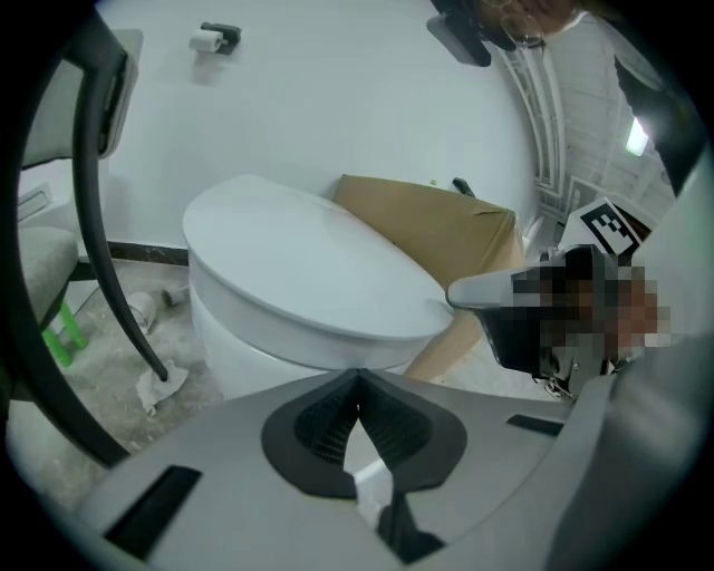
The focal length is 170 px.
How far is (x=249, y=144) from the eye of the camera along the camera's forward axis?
516mm

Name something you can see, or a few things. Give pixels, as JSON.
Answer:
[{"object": "closed toilet lid", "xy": [300, 268]}]

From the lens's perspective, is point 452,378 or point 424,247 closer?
point 424,247

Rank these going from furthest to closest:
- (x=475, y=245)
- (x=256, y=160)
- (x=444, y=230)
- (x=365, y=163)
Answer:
(x=365, y=163) → (x=256, y=160) → (x=444, y=230) → (x=475, y=245)

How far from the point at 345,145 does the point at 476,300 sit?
91.2cm

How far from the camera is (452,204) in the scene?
312 millimetres

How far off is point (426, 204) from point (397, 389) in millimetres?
411

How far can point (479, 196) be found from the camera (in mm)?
1325

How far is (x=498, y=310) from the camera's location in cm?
12.0

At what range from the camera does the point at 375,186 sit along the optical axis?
535mm

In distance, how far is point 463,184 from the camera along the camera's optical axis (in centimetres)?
105.7

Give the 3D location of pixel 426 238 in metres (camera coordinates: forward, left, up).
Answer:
(0.360, -0.165, 0.111)

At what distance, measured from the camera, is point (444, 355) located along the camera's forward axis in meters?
0.408

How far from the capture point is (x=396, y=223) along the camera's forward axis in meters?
0.435

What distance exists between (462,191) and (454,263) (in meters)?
1.308

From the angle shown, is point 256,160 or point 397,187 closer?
point 397,187

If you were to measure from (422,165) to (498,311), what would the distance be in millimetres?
1173

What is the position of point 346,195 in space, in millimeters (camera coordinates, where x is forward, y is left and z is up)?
(688, 34, 399)
